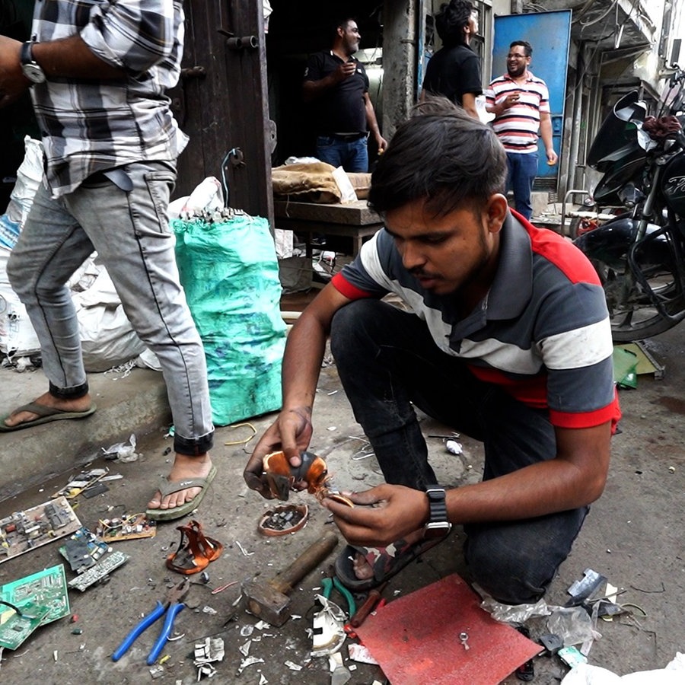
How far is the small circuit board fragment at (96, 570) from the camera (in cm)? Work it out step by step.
Endpoints: (73, 589), (124, 553)
Actual span: about 20.3 cm
Span in pixels = sqrt((124 - 73)^2 + (589 - 553)^2) = 62 px
Focal length: about 550 px
Distance = focal length * actual span / span in pixels = 550 * 20.3 / 62 = 180.1 cm
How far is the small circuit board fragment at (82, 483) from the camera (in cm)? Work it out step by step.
Endpoints: (61, 495), (103, 468)
Actual span: about 21.1 cm
Span in pixels = sqrt((103 - 61)^2 + (495 - 468)^2) = 50 px
Distance = focal length * actual span / span in pixels = 550 * 21.1 / 50 = 232.1 cm
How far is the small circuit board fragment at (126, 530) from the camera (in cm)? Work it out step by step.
Endpoints: (96, 532), (155, 523)
Actual span: about 21.9 cm
Span in pixels = sqrt((155 - 96)^2 + (532 - 523)^2) = 60 px
Distance = focal length * actual span / span in pixels = 550 * 21.9 / 60 = 200.8 cm
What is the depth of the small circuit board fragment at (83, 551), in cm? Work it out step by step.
Endpoints: (70, 568), (105, 542)
Actual span: about 14.9 cm
Span in pixels = sqrt((105 - 70)^2 + (568 - 542)^2) = 44 px
Distance = focal length * actual span / span in pixels = 550 * 14.9 / 44 = 186.2 cm
